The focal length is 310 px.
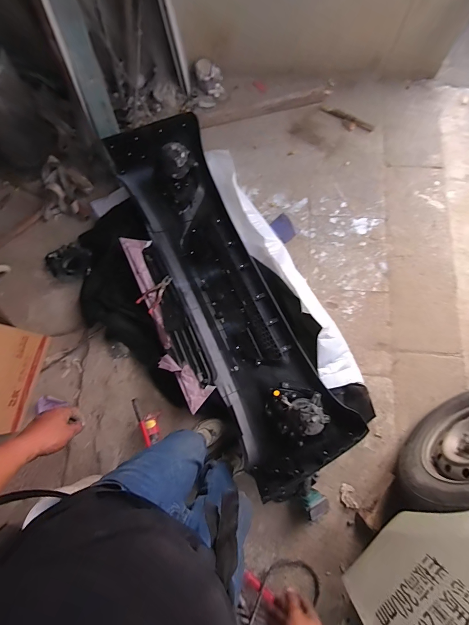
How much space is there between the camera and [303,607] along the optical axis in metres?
0.588

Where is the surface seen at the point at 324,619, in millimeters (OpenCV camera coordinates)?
(365, 1240, 1235)

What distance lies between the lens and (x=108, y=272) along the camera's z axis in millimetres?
1610

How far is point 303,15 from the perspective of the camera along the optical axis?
1609 millimetres

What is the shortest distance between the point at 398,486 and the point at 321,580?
502 mm

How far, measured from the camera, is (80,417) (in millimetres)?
678

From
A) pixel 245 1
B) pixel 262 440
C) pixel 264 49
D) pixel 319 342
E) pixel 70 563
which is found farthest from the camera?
pixel 264 49

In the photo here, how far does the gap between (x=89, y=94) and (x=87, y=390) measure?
1.384 metres

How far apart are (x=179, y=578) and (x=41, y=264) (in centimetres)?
176.4

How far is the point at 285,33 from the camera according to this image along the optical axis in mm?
1670

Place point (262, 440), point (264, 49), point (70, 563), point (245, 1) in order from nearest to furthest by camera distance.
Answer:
point (70, 563) → point (262, 440) → point (245, 1) → point (264, 49)

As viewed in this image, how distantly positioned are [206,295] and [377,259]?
87.9 centimetres

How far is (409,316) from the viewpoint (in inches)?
59.07

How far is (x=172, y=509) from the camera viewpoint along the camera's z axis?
0.604 m

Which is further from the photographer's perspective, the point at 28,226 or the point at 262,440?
the point at 28,226

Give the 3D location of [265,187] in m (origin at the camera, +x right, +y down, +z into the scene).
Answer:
(0.167, -0.676, 1.651)

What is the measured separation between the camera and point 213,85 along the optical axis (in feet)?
5.979

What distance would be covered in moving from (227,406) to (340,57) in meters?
2.019

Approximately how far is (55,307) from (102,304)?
1.034ft

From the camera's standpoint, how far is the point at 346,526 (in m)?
1.246

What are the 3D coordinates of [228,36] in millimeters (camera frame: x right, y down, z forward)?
(-33, -1479, 1638)

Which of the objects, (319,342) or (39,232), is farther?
(39,232)

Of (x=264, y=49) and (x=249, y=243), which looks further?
(x=264, y=49)
